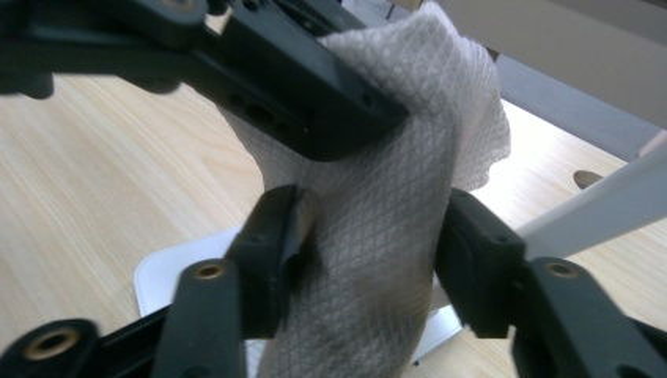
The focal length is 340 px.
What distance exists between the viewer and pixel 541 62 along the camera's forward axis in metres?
1.352

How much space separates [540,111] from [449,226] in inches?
83.89

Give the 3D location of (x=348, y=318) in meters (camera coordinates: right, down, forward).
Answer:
(0.004, 0.030, 0.078)

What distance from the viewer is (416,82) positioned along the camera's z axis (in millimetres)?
70

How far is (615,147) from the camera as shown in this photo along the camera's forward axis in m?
1.729

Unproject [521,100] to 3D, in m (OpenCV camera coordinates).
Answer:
(1.052, -0.497, 1.899)

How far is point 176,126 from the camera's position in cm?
29.6

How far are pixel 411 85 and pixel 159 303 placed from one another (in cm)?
17.3

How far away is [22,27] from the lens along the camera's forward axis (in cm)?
4.9

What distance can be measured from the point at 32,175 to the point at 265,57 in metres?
0.261

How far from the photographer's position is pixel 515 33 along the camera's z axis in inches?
53.40

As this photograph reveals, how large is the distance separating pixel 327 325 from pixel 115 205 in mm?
212

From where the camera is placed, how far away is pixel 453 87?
2.85 inches

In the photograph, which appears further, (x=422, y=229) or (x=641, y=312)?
(x=641, y=312)

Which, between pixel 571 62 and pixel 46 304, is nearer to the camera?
pixel 46 304

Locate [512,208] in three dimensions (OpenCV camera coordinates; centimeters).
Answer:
(15.7, 1.7, 29.9)

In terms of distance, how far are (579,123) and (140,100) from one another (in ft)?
7.095

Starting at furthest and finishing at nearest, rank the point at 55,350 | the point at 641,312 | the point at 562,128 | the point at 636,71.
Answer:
the point at 562,128 → the point at 636,71 → the point at 641,312 → the point at 55,350

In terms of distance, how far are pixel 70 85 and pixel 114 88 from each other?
3.6 cm

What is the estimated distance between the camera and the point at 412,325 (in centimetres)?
8.4

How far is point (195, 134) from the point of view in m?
0.293

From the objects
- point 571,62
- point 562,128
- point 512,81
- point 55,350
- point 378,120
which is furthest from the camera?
point 512,81

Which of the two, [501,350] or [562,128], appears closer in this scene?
[501,350]
